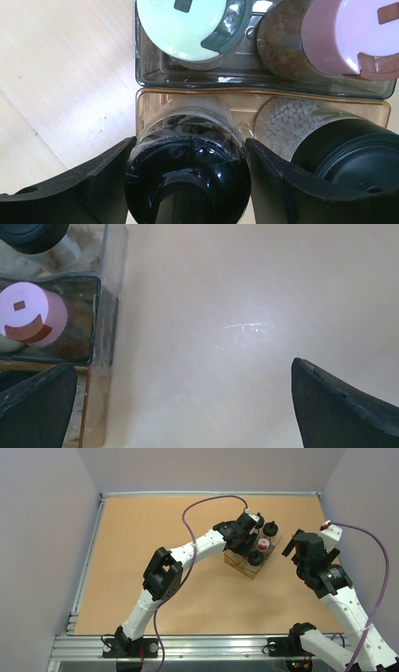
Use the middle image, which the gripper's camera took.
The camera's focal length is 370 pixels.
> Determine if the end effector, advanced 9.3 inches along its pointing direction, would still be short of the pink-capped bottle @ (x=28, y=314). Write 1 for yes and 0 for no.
0
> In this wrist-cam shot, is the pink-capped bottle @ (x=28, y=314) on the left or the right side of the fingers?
Left for the pink-capped bottle @ (x=28, y=314).
